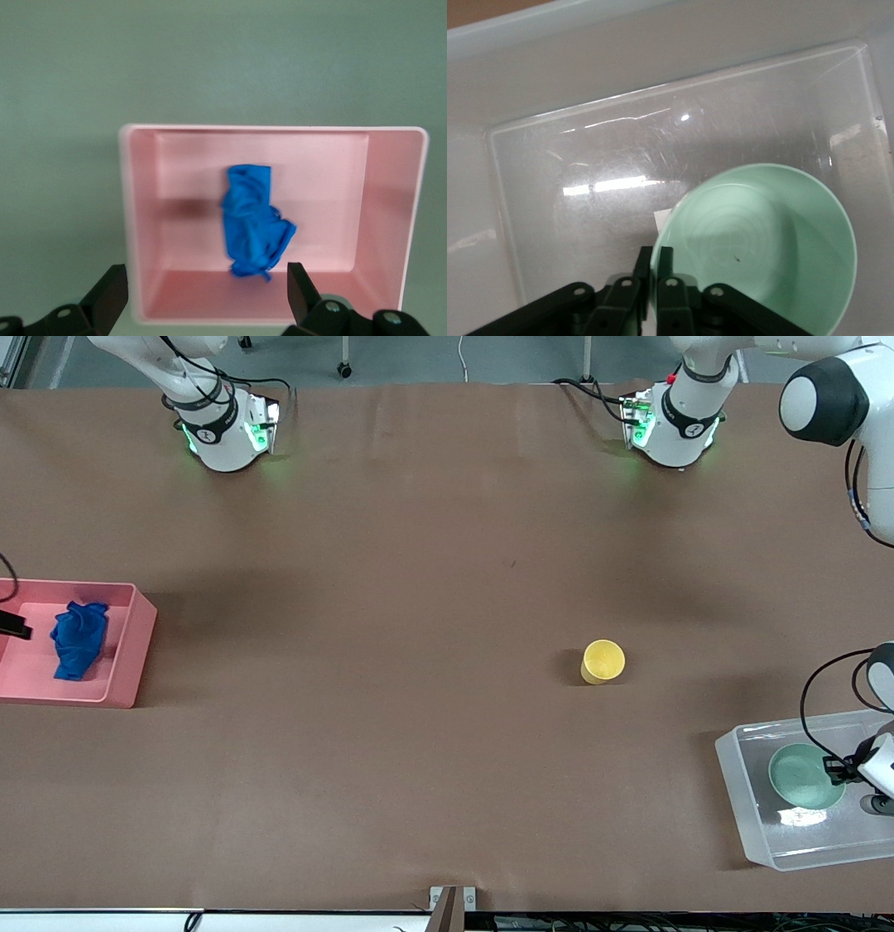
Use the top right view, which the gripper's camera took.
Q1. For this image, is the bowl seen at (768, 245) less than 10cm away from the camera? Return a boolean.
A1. False

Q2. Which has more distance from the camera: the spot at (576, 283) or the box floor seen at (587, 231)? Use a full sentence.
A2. Of the box floor seen at (587, 231) and the spot at (576, 283), the one farther from the camera is the box floor seen at (587, 231).

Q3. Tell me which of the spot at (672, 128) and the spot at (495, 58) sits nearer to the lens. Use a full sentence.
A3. Between the spot at (495, 58) and the spot at (672, 128), the nearer to the camera turns out to be the spot at (495, 58).

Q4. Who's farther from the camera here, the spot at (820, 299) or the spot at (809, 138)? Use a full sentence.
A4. Seen from the camera, of the spot at (820, 299) and the spot at (809, 138) the further one is the spot at (809, 138).

